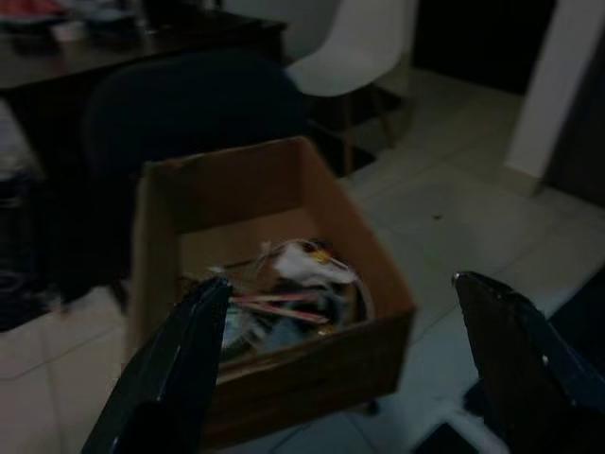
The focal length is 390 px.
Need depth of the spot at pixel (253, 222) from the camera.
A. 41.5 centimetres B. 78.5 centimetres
B
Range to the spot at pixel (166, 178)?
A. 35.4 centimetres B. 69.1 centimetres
B
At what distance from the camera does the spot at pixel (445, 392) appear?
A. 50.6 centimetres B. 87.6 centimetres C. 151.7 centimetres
B
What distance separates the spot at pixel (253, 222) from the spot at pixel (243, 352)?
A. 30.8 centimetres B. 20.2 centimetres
A
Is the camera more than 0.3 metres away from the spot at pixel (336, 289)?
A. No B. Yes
B
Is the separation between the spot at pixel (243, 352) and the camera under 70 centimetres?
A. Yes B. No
A
